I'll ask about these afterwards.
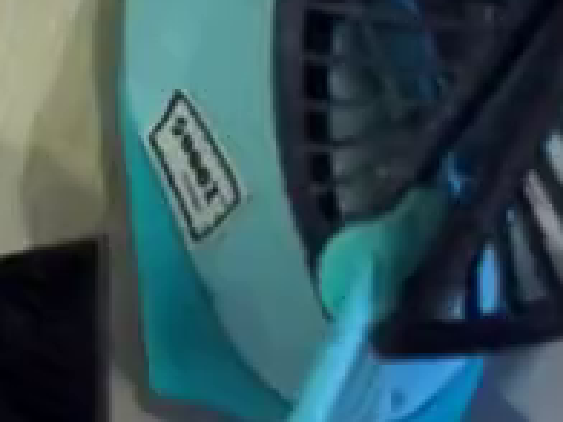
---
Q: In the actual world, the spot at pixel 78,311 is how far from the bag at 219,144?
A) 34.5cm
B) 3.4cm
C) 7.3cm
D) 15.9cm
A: C)
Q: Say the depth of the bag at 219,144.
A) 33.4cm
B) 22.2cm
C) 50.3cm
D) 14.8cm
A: B)
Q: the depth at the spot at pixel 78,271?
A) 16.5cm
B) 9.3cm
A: A)
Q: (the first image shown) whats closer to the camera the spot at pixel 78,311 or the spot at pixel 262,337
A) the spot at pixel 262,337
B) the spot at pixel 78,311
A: B)
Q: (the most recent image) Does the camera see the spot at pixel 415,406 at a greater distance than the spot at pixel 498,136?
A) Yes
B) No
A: A)
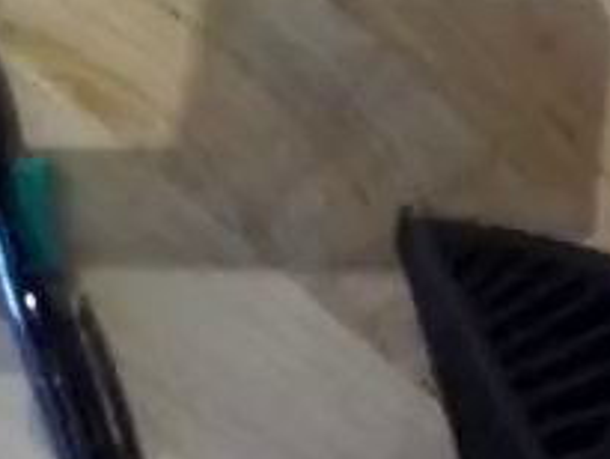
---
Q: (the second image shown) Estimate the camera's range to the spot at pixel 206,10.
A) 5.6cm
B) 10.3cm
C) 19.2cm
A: C)
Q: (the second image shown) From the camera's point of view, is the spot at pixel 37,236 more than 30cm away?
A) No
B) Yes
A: A)
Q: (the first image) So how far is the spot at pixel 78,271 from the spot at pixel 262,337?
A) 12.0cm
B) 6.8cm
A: B)
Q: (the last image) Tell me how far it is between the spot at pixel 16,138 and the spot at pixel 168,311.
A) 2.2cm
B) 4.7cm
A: B)
